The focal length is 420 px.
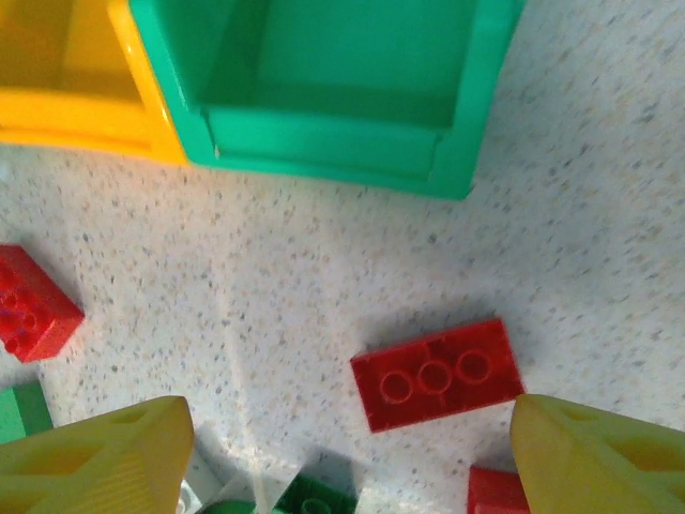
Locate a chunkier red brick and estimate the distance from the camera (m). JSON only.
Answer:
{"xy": [32, 305], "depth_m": 0.215}

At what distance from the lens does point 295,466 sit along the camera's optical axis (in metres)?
0.201

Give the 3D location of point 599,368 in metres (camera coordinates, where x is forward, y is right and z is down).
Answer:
(0.175, 0.108, 0.045)

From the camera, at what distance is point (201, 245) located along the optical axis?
217mm

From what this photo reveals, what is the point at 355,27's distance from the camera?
0.201 metres

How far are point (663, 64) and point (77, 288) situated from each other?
306 mm

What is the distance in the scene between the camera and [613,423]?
2.90 inches

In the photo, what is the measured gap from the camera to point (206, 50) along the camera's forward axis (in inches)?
6.59

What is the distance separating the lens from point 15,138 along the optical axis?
0.207m

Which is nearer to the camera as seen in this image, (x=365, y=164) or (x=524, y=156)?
(x=365, y=164)

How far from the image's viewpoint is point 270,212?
210 mm

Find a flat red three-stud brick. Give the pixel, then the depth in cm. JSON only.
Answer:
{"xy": [436, 372], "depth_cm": 17.0}

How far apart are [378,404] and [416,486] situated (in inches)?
1.95

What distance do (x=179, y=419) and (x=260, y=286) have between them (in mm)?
124

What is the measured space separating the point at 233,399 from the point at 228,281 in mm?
60

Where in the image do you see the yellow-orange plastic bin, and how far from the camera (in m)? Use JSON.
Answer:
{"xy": [75, 118], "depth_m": 0.190}

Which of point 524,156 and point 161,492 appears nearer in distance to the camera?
point 161,492

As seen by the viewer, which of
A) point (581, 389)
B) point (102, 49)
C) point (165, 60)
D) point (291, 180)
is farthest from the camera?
point (102, 49)

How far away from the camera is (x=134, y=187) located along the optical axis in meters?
0.228

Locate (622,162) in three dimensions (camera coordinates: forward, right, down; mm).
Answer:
(176, 118, -42)
